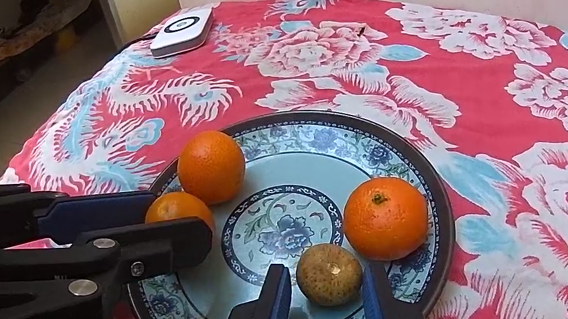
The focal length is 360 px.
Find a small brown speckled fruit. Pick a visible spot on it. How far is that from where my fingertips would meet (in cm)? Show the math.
Where the fingertips would meet: at (332, 280), depth ≈ 12.9 cm
Small brown speckled fruit: at (330, 275), depth ≈ 12.0 cm
Forward = object depth − fingertip depth = 12.0 − 12.9 = -0.9 cm
Right of the fingertips ≈ -0.1 cm
Down from the fingertips ≈ -0.5 cm
Total distance = √(forward² + right² + down²) = √((-0.9)² + (-0.1)² + (-0.5)²) = 1.0 cm
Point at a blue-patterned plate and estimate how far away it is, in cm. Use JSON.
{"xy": [420, 165], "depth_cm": 16.5}
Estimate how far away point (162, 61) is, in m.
0.316
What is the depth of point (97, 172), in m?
0.209
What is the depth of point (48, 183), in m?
0.207
